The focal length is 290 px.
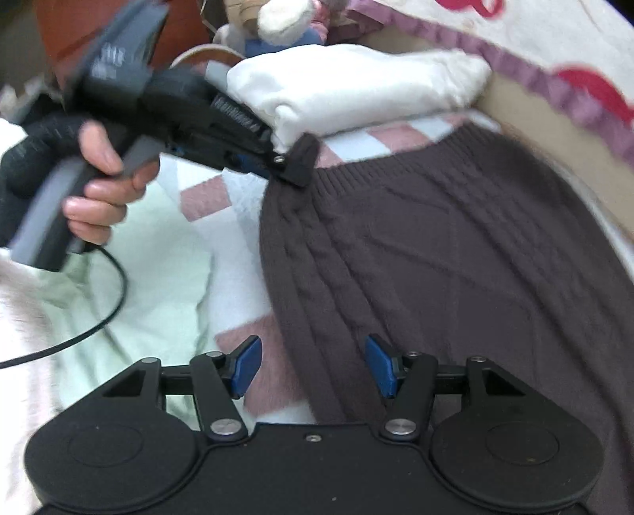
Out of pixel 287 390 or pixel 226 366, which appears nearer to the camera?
pixel 226 366

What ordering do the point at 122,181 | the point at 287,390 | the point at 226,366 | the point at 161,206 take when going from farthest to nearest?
1. the point at 161,206
2. the point at 287,390
3. the point at 122,181
4. the point at 226,366

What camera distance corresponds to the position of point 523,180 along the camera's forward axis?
0.268 m

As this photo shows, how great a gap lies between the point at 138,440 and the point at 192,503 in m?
0.020

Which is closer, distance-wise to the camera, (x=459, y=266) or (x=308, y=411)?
(x=308, y=411)

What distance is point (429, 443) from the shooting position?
0.051 meters

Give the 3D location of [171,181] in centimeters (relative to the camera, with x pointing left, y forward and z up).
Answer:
(18.0, 33.6, 11.6)

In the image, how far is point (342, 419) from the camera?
0.143 metres

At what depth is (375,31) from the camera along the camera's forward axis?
497 millimetres

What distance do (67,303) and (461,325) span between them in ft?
1.151

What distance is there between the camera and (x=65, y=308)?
0.212 metres

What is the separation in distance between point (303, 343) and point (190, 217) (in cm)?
19.3

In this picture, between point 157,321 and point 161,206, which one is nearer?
point 157,321

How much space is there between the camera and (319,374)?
17.1 centimetres

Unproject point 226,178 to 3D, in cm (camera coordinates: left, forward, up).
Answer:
(10.2, 33.0, 11.2)

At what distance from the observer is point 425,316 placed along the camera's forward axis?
0.199 meters

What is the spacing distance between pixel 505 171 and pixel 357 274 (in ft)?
0.780

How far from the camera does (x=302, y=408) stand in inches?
6.87

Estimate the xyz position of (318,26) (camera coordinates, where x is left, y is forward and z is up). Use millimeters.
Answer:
(-13, 488, 546)

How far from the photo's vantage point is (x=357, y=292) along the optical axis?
210 millimetres

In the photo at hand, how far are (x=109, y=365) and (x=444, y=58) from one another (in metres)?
0.622

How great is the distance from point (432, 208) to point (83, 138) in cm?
28.7

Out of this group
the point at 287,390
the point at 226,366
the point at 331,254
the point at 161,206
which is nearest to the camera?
the point at 226,366
